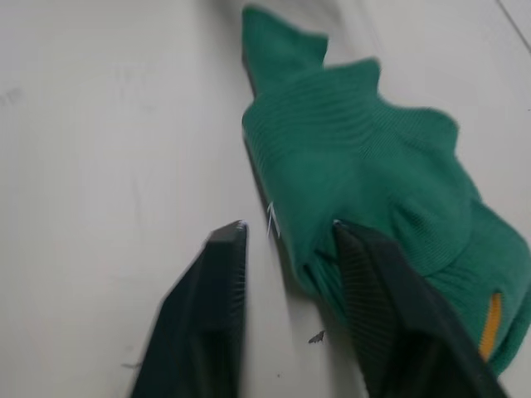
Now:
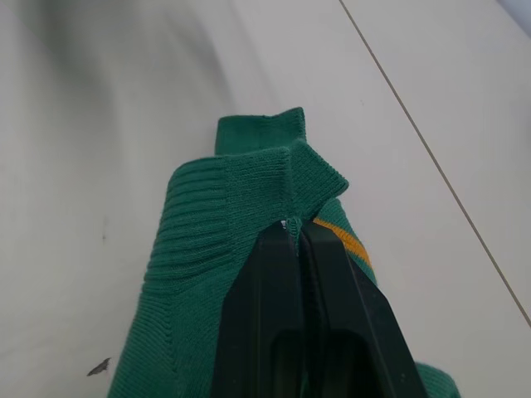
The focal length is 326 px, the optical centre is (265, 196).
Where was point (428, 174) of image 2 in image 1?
out of view
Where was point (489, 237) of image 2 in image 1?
out of view
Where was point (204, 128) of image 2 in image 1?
hidden
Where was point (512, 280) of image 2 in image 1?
out of view
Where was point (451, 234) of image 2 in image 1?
out of view
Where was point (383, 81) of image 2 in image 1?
out of view
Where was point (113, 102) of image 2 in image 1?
hidden
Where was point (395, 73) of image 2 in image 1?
out of view
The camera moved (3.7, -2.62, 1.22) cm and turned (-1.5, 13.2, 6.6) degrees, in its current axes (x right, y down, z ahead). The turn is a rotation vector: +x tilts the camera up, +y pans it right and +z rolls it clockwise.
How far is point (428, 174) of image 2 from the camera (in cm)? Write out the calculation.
Same point in image 1: out of view, so can't triangulate
Estimated depth ≈ 23.0 cm
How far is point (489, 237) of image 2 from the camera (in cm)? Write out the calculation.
Same point in image 1: out of view, so can't triangulate
Estimated depth ≈ 22.2 cm
